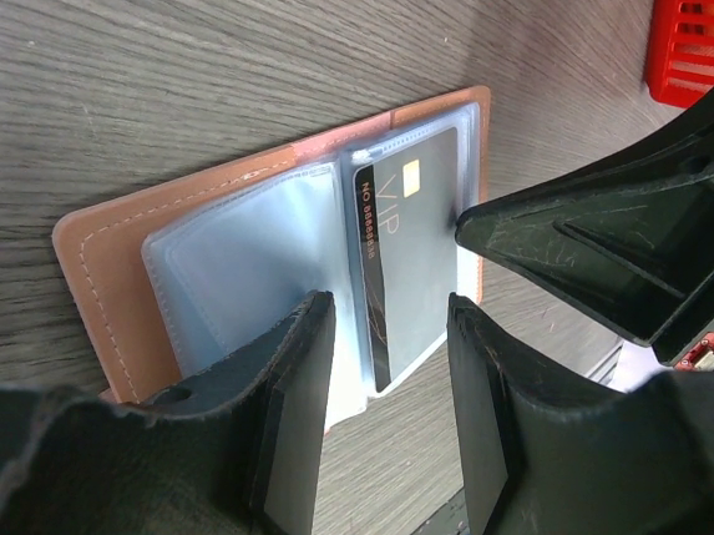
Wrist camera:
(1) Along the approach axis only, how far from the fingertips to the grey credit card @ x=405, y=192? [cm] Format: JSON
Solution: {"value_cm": 3.3}
